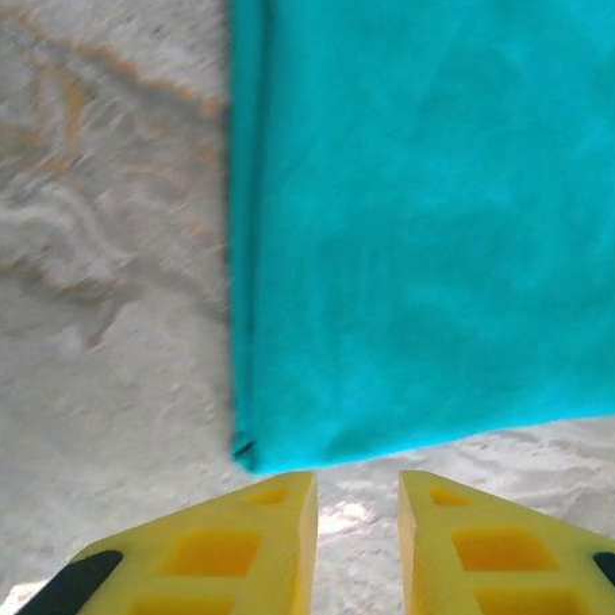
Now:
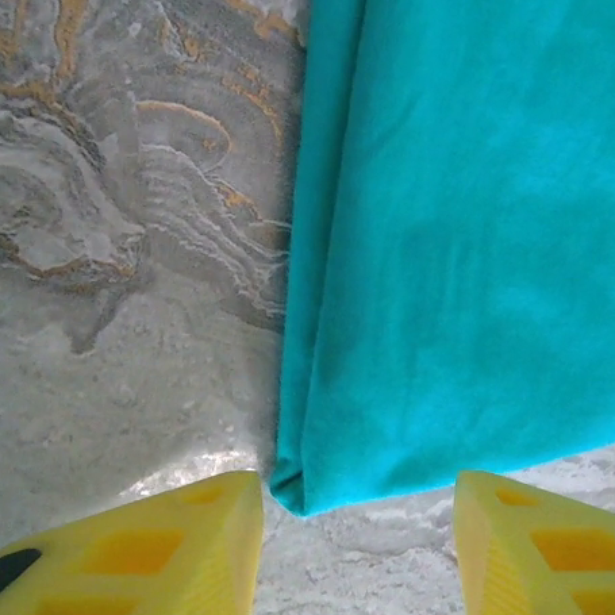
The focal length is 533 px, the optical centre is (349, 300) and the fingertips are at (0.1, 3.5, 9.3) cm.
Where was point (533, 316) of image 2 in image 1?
[443, 307]
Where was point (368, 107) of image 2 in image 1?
[274, 151]
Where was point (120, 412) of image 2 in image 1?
[123, 393]
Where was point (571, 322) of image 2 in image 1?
[479, 310]
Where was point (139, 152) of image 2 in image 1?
[125, 202]
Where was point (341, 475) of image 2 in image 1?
[286, 438]
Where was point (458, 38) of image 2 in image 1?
[350, 100]
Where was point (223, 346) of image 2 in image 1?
[198, 341]
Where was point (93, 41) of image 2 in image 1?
[89, 131]
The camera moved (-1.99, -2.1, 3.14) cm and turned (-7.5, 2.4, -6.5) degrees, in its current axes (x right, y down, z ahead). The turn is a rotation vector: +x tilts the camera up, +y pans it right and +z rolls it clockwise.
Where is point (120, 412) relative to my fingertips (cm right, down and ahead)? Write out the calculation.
Match in image 1: (123, 393)
Lens distortion: small
Without the rotation = (123, 393) rotated by (7.5, -2.4, 6.5) degrees = (94, 296)
Parallax in y = 296 − 412 = -116 px
Pixels from centre = 296 − 300 = -4 px
Depth = (focal length × move down − pixels from centre × move ahead) ÷ parallax = (533 × (-2.1) − (-4) × 3.14) ÷ (-116) = (-1119.3 − (-12.56)) ÷ (-116) = -1106.74 ÷ (-116) = 9.5 cm
Right of the camera = (x − centre x) × depth ÷ focal length = (120 − 349) × 9.5 ÷ 533 = -4.1 cm
Down from the camera = (y − centre y) × depth ÷ focal length = (412 − 300) × 9.5 ÷ 533 = 2.0 cm
From the fingertips = (right, down, depth) − fingertips = (-4.1, 2.0, 9.5) − (0.1, 3.5, 9.3) = (-4.2, -1.5, 0.2) cm
Between the fingers? maybe
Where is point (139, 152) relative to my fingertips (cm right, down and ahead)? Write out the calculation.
Match in image 1: (125, 202)
Lens distortion: small
Without the rotation = (125, 202) rotated by (7.5, -2.4, 6.5) degrees = (107, 97)
Parallax in y = 97 − 152 = -55 px
Pixels from centre = 97 − 300 = -203 px
Depth = (focal length × move down − pixels from centre × move ahead) ÷ parallax = (533 × (-2.1) − (-203) × 3.14) ÷ (-55) = (-1119.3 − (-637.42)) ÷ (-55) = -481.88 ÷ (-55) = 8.8 cm
Right of the camera = (x − centre x) × depth ÷ focal length = (139 − 349) × 8.8 ÷ 533 = -3.5 cm
Down from the camera = (y − centre y) × depth ÷ focal length = (152 − 300) × 8.8 ÷ 533 = -2.4 cm
From the fingertips = (right, down, depth) − fingertips = (-3.5, -2.4, 8.8) − (0.1, 3.5, 9.3) = (-3.6, -5.9, -0.5) cm
Between the fingers? no
